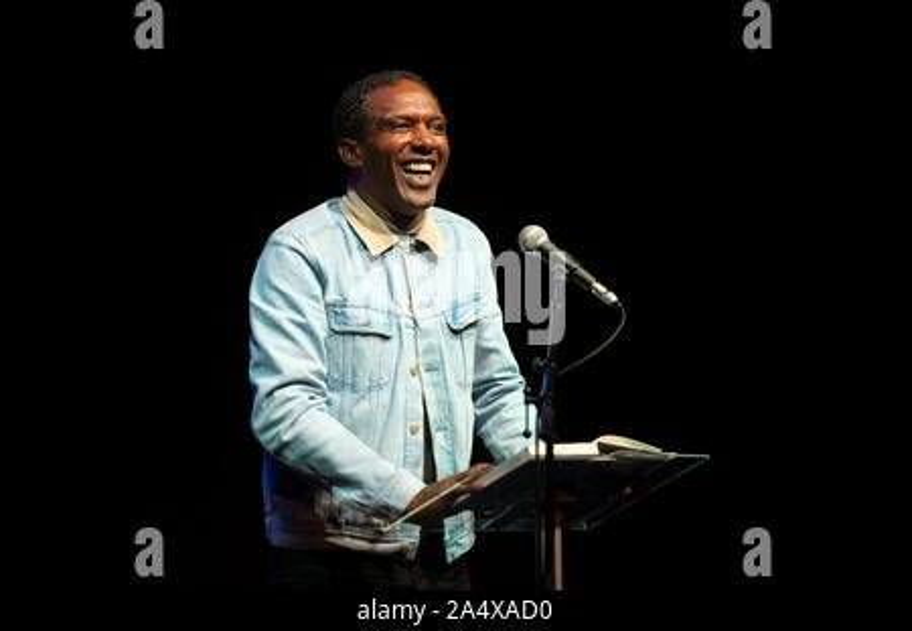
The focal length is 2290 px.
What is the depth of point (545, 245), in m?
5.020
